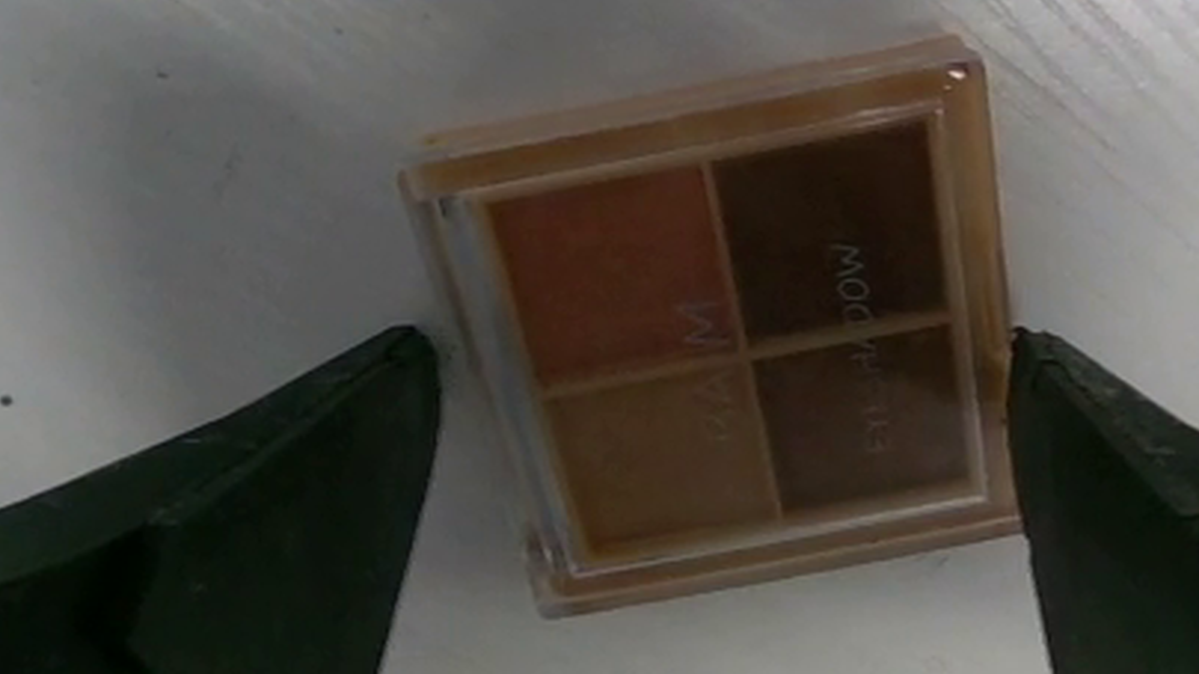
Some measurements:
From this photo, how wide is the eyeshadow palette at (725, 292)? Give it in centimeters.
6.6 cm.
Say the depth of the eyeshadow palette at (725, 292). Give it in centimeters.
14.3 cm.
